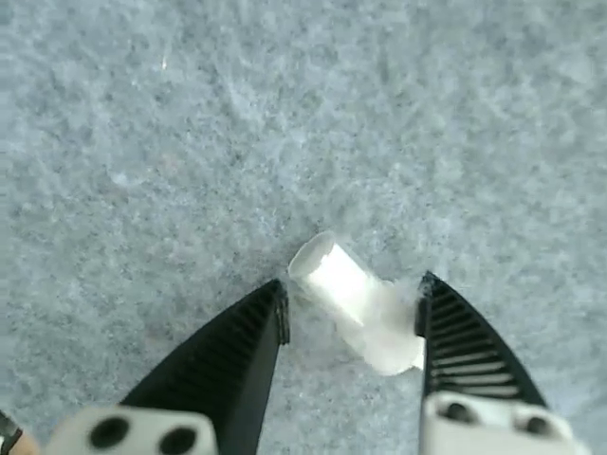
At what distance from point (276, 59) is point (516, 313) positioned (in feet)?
0.346

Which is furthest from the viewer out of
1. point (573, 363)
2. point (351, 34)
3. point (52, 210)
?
point (573, 363)

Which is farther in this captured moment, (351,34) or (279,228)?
(279,228)

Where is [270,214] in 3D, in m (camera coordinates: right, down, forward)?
(-0.009, -0.004, 0.123)

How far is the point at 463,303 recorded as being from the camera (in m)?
0.109

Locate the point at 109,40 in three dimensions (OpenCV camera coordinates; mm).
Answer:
(-47, -45, 104)

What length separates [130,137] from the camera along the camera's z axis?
0.374 feet

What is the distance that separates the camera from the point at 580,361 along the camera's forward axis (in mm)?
144

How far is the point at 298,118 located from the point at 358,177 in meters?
0.023

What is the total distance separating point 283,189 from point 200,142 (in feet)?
0.083

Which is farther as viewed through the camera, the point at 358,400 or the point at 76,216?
the point at 358,400

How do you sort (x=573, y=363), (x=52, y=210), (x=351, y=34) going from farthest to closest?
(x=573, y=363) > (x=52, y=210) > (x=351, y=34)

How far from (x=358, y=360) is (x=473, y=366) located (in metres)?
0.061

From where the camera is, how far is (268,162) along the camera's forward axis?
0.381 ft

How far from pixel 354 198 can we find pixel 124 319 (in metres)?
0.085

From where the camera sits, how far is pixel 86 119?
112 millimetres

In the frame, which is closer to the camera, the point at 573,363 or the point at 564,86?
the point at 564,86

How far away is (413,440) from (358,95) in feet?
0.422

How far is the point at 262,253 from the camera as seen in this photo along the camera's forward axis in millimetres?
128

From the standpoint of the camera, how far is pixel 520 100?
0.352 feet

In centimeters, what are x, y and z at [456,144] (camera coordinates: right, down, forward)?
(4.0, -2.2, 11.3)

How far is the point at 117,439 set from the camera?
0.237 ft

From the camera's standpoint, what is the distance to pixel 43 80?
0.355 ft
